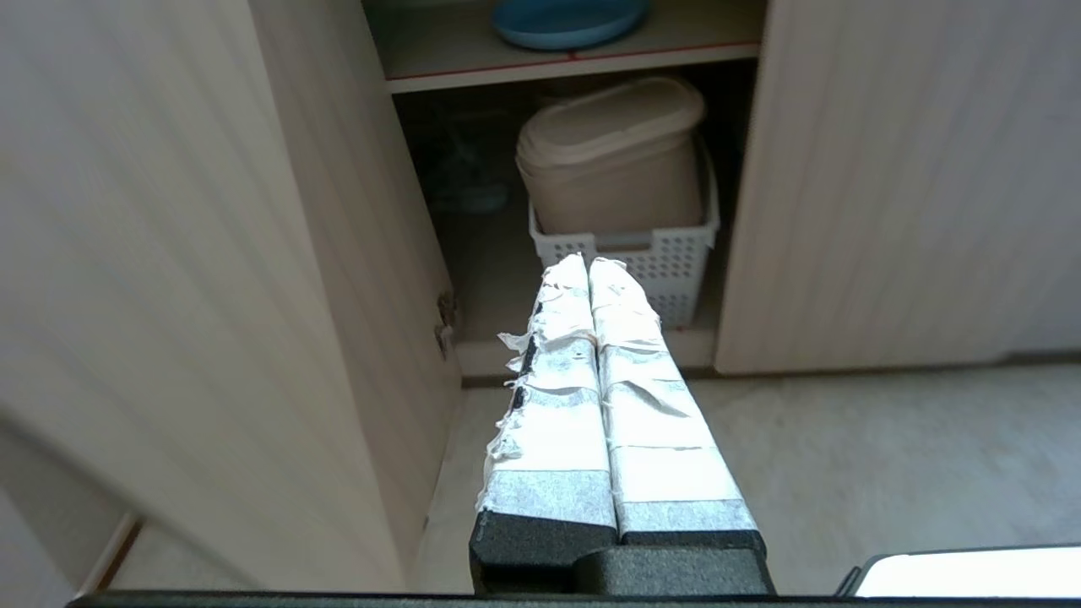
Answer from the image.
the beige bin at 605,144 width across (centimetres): 23.6
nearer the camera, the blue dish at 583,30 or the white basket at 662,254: blue dish
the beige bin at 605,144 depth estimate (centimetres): 67.4
